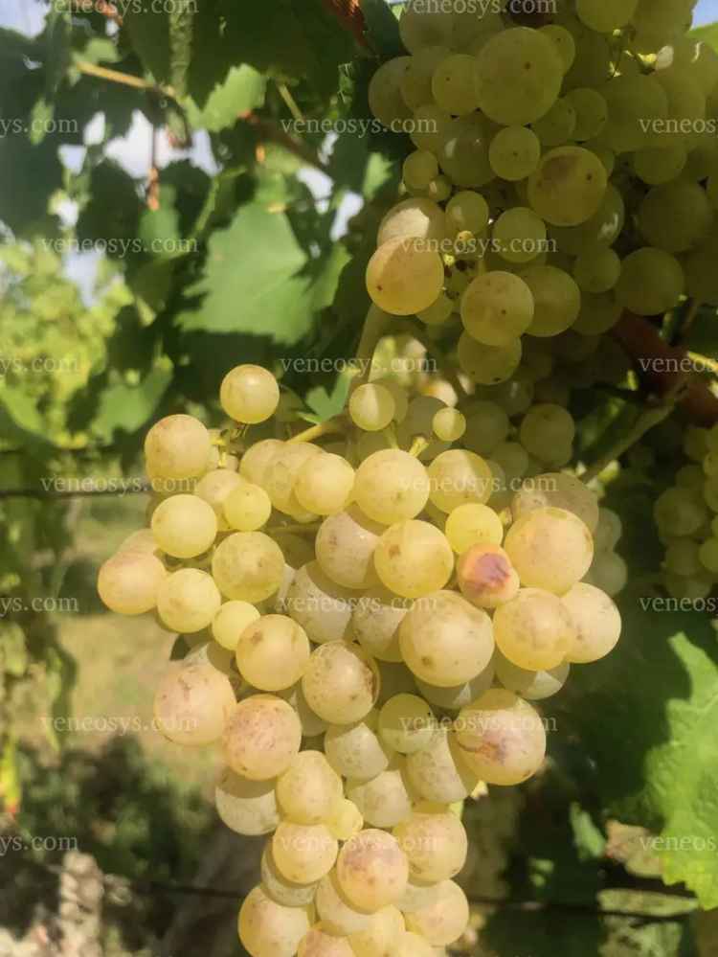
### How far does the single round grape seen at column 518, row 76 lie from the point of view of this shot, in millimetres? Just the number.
228

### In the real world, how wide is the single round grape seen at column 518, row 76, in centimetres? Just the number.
1.5

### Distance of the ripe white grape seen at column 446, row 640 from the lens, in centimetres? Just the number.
22.3

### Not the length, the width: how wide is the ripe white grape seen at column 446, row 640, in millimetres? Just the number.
16

